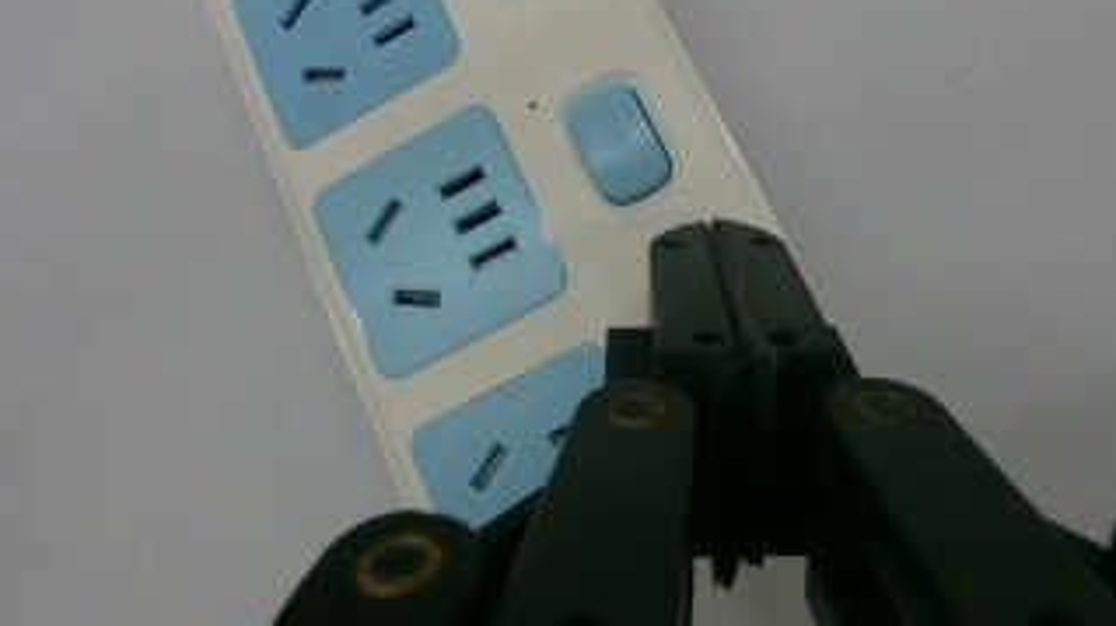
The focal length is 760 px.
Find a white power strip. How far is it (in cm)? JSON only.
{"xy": [435, 145], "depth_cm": 12.1}
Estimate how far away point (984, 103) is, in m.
0.14
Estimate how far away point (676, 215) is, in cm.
11.3
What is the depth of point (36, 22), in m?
0.18
